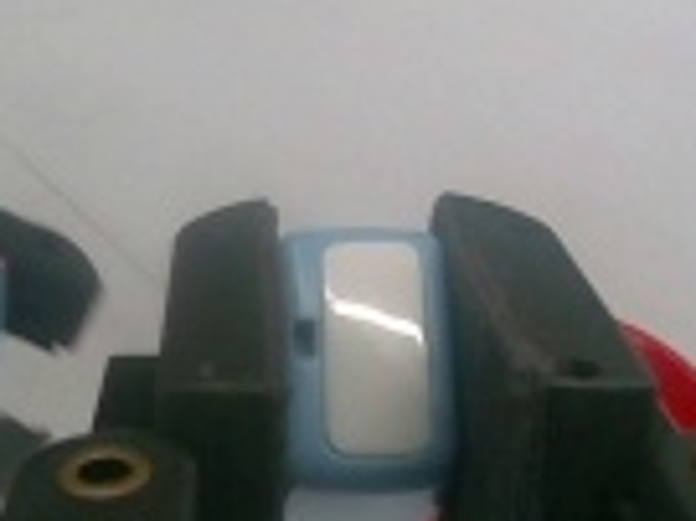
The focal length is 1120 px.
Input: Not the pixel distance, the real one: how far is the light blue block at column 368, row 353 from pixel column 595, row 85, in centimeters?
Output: Just about 22.8 cm.
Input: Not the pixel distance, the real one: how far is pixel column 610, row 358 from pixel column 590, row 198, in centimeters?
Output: Just about 19.9 cm.
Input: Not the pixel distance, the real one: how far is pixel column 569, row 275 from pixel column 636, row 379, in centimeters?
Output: Just about 1.5 cm.
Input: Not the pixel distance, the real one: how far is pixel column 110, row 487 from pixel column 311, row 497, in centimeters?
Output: Just about 2.5 cm.
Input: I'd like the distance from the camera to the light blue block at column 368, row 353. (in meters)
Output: The light blue block at column 368, row 353 sits about 0.091 m away.
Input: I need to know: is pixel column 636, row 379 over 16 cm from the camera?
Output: No
